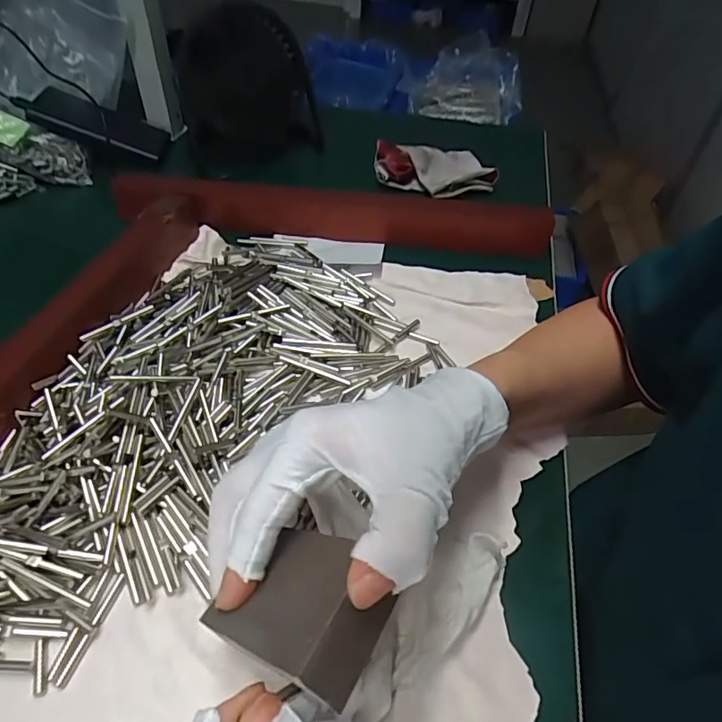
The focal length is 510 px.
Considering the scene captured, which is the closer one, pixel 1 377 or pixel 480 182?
pixel 1 377

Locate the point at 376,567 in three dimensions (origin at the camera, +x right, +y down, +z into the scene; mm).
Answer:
(5, 70, 175)

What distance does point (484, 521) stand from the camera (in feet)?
0.974

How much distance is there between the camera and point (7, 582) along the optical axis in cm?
26.1

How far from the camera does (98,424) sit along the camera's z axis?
12.03 inches

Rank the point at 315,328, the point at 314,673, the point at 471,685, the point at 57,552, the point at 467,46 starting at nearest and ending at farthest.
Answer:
the point at 314,673 < the point at 471,685 < the point at 57,552 < the point at 315,328 < the point at 467,46

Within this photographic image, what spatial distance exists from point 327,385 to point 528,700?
0.211m

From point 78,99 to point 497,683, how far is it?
2.056ft

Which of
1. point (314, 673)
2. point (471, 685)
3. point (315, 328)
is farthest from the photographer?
point (315, 328)

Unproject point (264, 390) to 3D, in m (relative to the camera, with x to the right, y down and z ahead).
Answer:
(-0.065, 0.020, 0.348)

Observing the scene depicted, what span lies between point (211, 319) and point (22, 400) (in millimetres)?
129

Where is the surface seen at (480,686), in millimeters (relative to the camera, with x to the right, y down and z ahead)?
(56, 154, 244)

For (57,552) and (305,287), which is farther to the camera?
(305,287)

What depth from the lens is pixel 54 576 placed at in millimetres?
265

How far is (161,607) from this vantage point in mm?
263

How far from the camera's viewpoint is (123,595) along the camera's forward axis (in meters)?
0.265

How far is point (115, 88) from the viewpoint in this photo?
55.3 centimetres

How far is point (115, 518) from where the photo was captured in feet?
0.909

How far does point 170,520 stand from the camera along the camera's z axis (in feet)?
0.940

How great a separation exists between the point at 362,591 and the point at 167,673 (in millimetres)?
133

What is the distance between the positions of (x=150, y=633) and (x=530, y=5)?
2.451 m

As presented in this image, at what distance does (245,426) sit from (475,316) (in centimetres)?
19.8

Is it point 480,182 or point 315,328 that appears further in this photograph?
point 480,182
